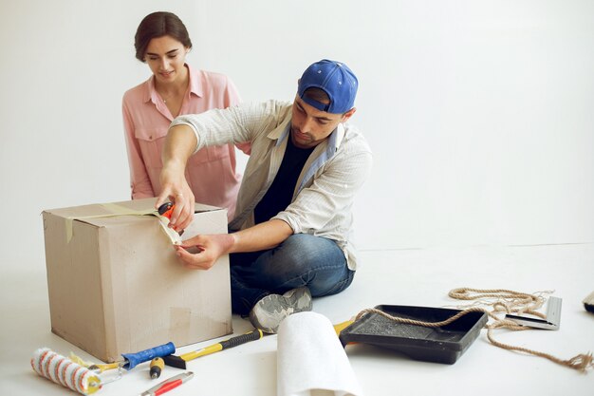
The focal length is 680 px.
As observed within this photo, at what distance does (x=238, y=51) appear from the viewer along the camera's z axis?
9.99ft

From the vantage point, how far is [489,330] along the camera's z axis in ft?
6.43

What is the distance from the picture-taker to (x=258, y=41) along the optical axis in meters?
3.04

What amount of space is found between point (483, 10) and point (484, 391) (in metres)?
2.08

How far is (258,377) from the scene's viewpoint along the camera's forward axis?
5.60ft

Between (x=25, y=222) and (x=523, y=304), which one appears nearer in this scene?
(x=523, y=304)

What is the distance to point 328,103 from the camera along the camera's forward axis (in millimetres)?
2033

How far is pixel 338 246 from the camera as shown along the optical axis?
2273 mm

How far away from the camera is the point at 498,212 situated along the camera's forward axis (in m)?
3.29

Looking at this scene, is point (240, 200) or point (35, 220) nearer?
point (240, 200)

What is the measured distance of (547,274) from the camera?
2.67 m

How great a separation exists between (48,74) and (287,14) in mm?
1076

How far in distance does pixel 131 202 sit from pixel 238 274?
1.57 ft

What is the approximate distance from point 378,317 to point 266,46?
4.97 feet

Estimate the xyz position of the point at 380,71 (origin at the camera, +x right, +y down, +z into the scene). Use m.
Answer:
(0.38, -0.58, 3.14)

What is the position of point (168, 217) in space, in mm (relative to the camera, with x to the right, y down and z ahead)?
(-333, 52, 1769)

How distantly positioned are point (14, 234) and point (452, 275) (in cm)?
193

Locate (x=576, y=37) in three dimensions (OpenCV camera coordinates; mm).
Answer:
(1297, -744, 3172)

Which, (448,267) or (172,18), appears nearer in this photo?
(172,18)

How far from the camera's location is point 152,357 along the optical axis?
174 cm

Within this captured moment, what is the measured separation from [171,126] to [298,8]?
1187 mm
